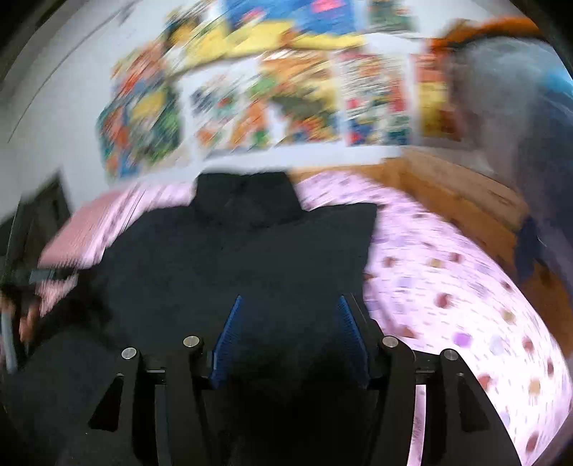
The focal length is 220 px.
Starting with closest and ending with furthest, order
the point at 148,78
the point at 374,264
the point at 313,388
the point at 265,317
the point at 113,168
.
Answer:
the point at 313,388
the point at 265,317
the point at 374,264
the point at 148,78
the point at 113,168

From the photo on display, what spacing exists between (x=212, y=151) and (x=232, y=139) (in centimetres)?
9.1

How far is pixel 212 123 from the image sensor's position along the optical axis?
2.274 ft

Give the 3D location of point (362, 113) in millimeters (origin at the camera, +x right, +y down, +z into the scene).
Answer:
(260, -450, 662)

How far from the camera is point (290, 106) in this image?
664 millimetres

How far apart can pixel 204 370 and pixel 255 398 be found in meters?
0.108

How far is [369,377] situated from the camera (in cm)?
6.1

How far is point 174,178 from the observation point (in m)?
0.795

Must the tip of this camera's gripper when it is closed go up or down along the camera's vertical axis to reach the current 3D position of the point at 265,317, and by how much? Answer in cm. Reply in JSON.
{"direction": "down", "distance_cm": 3.5}

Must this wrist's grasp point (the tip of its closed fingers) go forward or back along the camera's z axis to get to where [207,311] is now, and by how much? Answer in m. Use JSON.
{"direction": "forward", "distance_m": 0.078}

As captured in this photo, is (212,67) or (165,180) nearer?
(212,67)

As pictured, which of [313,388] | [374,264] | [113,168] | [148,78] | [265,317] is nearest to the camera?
[313,388]

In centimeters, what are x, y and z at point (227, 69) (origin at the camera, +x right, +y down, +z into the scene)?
(-21.7, -60.3, 58.7)

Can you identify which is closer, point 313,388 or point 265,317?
point 313,388

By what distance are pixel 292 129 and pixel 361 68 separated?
1.140ft

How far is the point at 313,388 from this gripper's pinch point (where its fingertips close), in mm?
80

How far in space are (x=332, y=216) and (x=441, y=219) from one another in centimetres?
20.4

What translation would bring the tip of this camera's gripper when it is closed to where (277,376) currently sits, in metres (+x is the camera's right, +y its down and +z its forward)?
(-0.010, 0.070, 0.025)

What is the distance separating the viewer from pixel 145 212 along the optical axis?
0.467m

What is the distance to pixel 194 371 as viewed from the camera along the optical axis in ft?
0.203

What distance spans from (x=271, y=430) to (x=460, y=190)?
0.571m

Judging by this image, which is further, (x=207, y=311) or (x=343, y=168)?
(x=343, y=168)

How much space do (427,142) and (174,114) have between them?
979mm

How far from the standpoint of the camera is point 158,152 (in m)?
0.737

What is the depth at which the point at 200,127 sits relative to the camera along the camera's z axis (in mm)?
699

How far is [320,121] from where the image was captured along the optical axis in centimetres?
68.6

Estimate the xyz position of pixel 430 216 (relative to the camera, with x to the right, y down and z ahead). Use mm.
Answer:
(252, -45, 340)
